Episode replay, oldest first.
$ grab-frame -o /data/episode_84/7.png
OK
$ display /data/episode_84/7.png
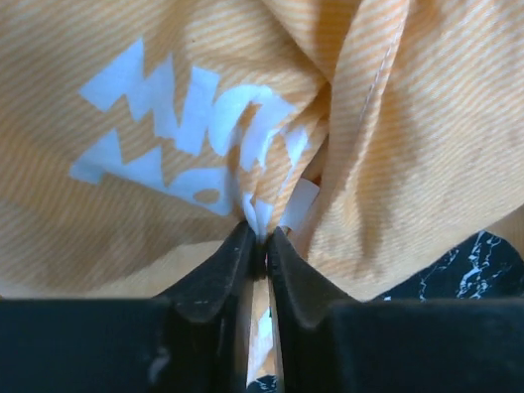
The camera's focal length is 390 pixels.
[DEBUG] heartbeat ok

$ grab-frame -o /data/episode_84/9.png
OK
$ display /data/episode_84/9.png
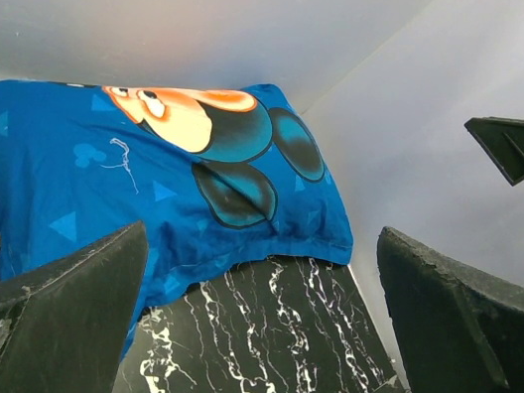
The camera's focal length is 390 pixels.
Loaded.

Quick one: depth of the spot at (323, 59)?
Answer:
about 922 millimetres
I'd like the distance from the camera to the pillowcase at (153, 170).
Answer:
about 511 millimetres
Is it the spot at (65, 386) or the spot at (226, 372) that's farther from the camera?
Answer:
the spot at (226, 372)
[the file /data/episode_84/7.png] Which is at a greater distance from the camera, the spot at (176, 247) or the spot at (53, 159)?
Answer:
the spot at (176, 247)
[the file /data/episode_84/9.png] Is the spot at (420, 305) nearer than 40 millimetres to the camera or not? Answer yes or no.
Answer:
no
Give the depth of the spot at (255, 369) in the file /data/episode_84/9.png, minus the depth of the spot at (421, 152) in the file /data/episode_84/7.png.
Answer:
564 millimetres
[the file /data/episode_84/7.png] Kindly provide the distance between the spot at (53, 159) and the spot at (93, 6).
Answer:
about 45 millimetres
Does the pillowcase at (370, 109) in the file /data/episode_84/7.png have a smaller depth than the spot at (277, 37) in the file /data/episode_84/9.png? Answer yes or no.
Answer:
yes
